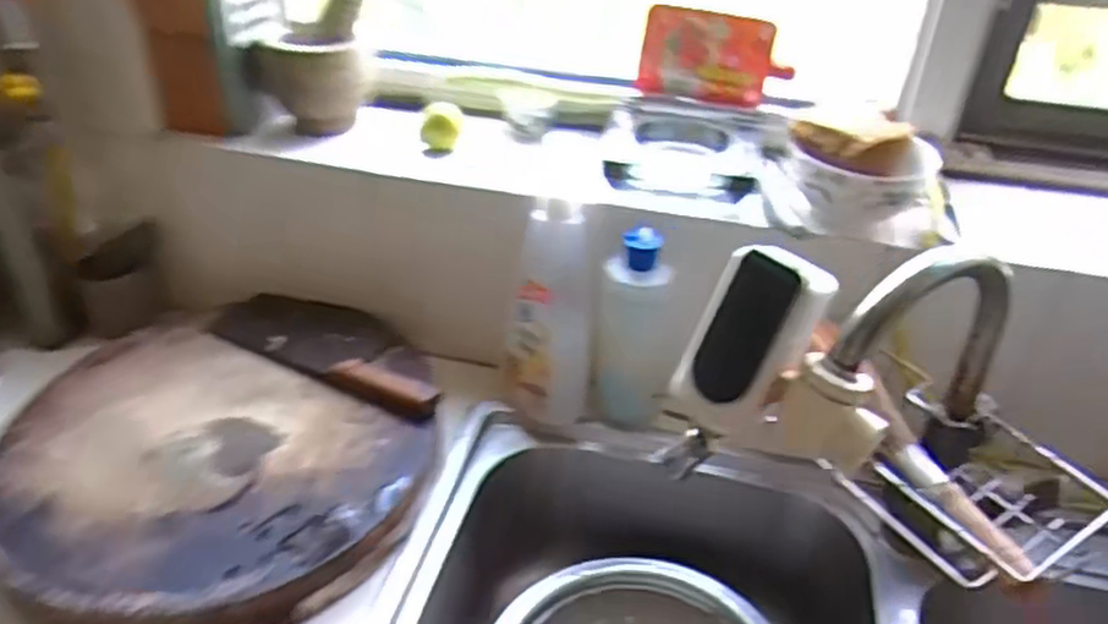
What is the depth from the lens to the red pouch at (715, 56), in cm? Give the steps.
Opposite edges: (641, 47), (794, 70)
Real size parallel to the image plane ≈ 16.0 cm
Size in pixels = sqrt((794 - 641)^2 + (70 - 47)^2) = 155 px
Focal length ≈ 810 px
Distance from the camera = focal length * real size / size in pixels = 810 * 16.0 / 155 = 83.6 cm
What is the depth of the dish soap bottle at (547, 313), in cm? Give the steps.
Opposite edges: (554, 197), (544, 426)
Real size parallel to the image plane ≈ 22.3 cm
Size in pixels = sqrt((554 - 544)^2 + (426 - 197)^2) = 229 px
Distance from the camera = focal length * real size / size in pixels = 810 * 22.3 / 229 = 78.9 cm
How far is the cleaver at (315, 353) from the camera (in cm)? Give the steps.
Opposite edges: (226, 306), (439, 398)
Real size parallel to the image plane ≈ 24.1 cm
Size in pixels = sqrt((439 - 226)^2 + (398 - 306)^2) = 232 px
Distance from the camera = focal length * real size / size in pixels = 810 * 24.1 / 232 = 84.1 cm
